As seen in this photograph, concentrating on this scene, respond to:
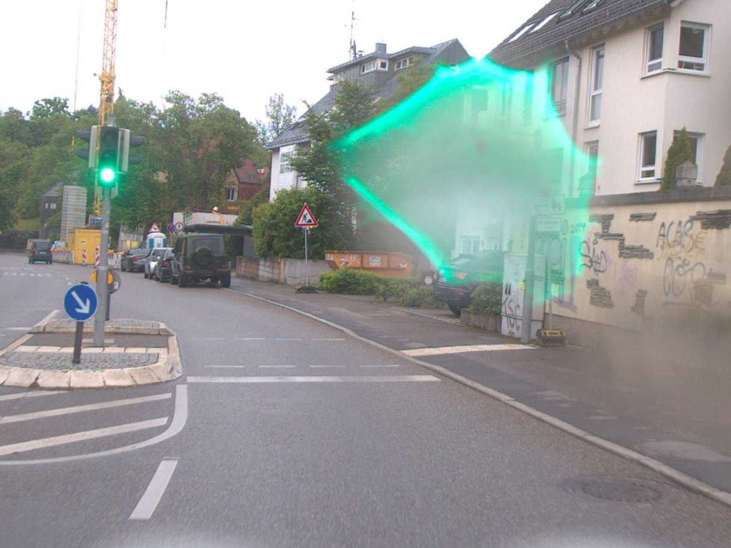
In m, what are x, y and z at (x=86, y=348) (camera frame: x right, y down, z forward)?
(-4.11, 1.05, 14.43)

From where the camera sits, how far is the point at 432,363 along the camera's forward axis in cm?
1351

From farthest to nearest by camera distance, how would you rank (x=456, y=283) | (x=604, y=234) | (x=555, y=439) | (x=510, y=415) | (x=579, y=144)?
(x=579, y=144) → (x=456, y=283) → (x=604, y=234) → (x=510, y=415) → (x=555, y=439)

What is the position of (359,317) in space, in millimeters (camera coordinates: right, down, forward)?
(-147, 960, 22644)

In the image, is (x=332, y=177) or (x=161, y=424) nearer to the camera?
(x=161, y=424)

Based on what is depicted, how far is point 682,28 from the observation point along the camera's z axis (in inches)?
1007

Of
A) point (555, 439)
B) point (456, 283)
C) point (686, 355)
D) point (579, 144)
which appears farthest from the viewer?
point (579, 144)

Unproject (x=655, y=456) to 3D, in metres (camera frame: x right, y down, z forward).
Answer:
(2.21, 1.32, 7.45)

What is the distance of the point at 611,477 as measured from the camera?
6970mm

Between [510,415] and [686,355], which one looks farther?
[686,355]

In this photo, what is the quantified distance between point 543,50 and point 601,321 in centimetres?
1854

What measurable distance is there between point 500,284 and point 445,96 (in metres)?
30.5

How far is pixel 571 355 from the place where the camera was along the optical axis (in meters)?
13.8

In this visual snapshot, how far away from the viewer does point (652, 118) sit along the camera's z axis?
26.1 meters

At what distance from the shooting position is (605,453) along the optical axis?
7.67 metres

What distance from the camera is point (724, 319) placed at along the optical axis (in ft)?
38.1

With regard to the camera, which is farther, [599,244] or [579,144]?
[579,144]

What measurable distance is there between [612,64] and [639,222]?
15.7 m

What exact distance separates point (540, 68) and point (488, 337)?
18.1 metres

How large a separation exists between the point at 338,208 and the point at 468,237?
6.36 metres

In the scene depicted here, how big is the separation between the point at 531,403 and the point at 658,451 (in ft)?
8.57

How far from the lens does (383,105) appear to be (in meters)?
49.2

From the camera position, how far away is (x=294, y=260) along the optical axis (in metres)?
40.9
